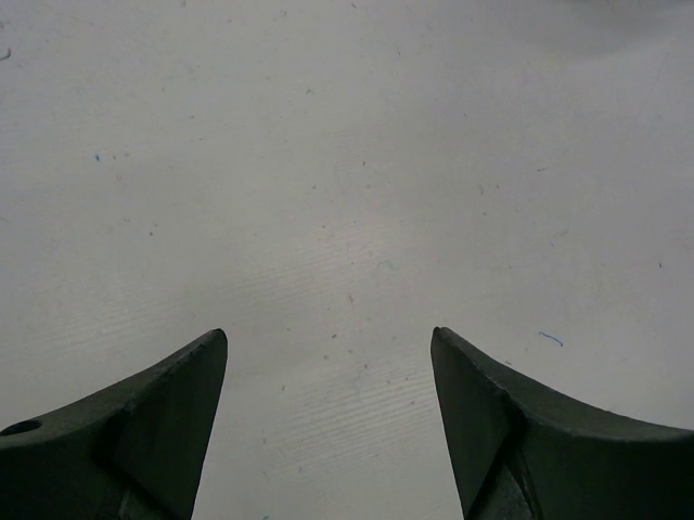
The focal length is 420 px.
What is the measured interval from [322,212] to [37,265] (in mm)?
190

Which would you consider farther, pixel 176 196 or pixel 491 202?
pixel 491 202

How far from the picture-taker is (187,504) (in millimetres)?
108

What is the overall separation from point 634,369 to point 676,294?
0.084m

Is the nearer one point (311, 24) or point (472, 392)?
point (472, 392)

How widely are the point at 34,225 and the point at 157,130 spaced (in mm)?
101

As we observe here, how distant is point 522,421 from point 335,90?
309 millimetres

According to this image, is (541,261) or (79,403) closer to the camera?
(79,403)

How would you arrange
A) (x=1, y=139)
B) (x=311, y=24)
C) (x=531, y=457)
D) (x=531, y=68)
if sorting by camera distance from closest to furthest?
(x=531, y=457) → (x=1, y=139) → (x=311, y=24) → (x=531, y=68)

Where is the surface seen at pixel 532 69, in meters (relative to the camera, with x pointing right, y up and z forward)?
(0.161, 0.175, 0.378)

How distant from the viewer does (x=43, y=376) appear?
0.260m

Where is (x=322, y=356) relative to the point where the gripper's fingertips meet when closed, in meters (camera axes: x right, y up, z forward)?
(-0.014, -0.042, 0.151)

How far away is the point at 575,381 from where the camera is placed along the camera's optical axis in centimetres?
34.2

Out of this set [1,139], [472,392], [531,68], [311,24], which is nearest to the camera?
[472,392]

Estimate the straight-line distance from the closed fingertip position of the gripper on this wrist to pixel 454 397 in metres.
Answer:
0.049

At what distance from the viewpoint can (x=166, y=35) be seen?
0.308 meters

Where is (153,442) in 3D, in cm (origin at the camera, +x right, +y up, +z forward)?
(-4.3, -3.8, 9.0)

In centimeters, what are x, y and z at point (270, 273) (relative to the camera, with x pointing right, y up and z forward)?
(-5.9, -0.7, 30.0)

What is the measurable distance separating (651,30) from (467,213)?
0.292m

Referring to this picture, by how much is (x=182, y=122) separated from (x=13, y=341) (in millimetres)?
179

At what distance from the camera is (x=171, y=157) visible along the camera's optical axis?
296 mm

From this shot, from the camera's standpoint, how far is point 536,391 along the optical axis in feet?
0.293

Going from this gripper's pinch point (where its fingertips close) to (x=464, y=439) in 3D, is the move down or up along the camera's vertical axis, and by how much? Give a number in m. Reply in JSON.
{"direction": "down", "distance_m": 0.022}

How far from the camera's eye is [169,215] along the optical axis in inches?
11.43

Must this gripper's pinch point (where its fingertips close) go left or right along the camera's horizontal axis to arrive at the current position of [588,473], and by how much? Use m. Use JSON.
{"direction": "right", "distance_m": 0.039}

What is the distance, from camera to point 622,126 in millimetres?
392

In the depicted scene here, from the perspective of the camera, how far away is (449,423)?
0.126 metres
